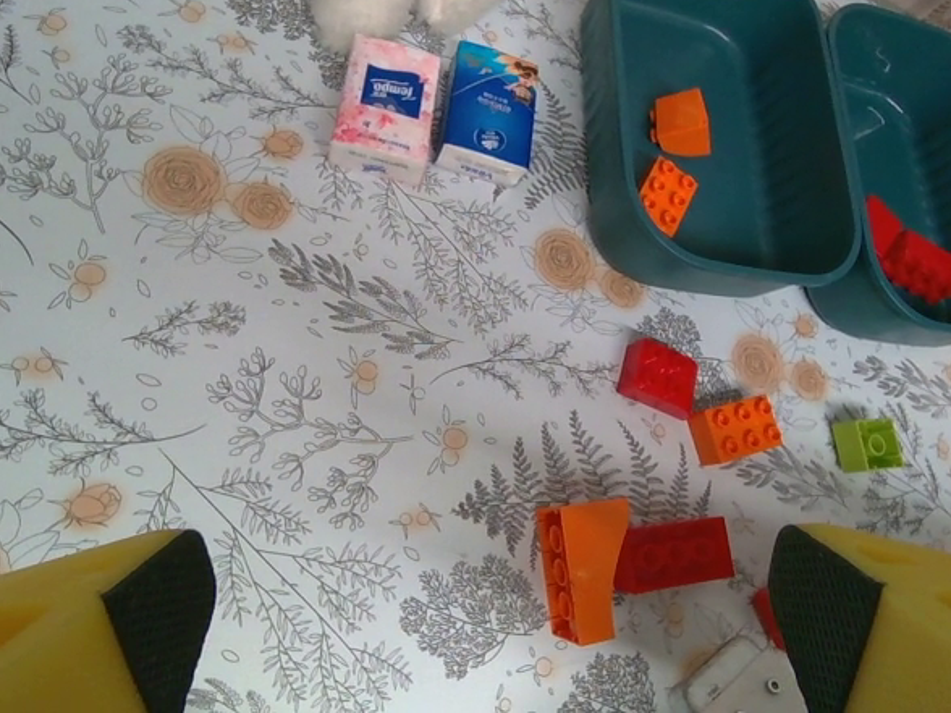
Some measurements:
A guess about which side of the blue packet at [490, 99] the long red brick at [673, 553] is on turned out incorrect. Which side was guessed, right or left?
Left.
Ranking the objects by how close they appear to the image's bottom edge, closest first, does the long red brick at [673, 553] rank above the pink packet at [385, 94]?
Yes.
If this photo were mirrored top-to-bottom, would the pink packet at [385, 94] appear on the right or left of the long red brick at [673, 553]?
Left.
